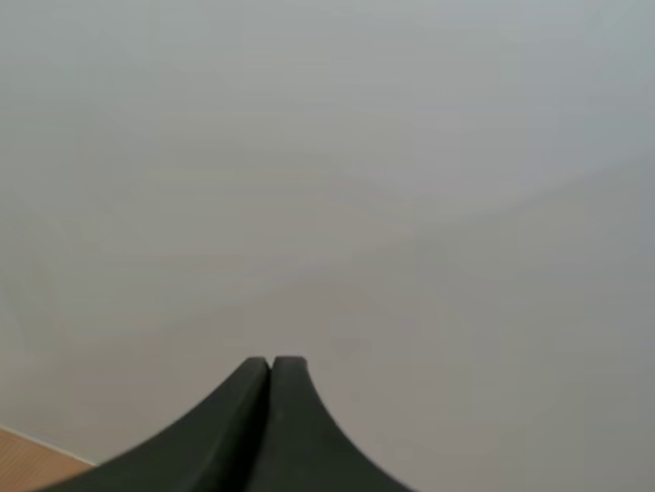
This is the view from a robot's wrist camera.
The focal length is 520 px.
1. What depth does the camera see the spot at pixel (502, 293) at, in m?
0.346 m
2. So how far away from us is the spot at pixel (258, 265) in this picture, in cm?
37.7 cm
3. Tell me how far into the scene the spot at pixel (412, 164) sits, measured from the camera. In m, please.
0.336 m
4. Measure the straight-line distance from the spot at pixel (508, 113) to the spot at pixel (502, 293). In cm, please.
11.8 cm
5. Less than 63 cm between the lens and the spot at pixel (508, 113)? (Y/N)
Y
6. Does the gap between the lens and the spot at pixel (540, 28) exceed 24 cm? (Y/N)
Y
